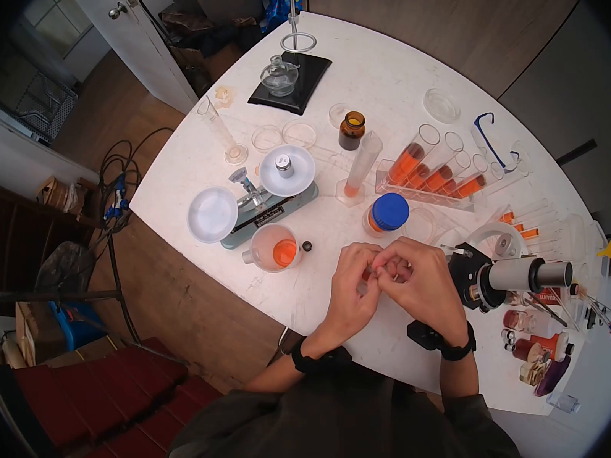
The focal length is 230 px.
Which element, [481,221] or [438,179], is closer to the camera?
[438,179]

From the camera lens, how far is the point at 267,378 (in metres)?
0.328

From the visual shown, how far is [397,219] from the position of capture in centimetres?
30.2

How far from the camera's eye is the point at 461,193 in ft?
1.166

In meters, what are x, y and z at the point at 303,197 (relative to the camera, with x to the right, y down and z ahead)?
(-0.004, -0.053, 0.389)

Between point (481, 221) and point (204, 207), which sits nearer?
point (204, 207)

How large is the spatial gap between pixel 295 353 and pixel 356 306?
131 mm

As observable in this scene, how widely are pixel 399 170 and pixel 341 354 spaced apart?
306 mm

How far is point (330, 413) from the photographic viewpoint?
23.3 centimetres

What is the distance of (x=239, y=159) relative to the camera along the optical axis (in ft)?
1.409

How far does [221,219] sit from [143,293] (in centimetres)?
123.3

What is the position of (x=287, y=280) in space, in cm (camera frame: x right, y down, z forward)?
(-3.1, 8.7, 39.0)

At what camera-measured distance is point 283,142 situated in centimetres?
42.9

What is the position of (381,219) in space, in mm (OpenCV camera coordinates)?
(102, -13, 303)

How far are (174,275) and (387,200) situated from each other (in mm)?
1220

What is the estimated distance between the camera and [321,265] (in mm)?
393

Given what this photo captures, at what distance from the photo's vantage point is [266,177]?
12.86 inches

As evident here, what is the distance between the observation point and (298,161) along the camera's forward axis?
12.96 inches

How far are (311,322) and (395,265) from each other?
0.600 ft

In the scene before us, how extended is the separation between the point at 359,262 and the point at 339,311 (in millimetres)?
68
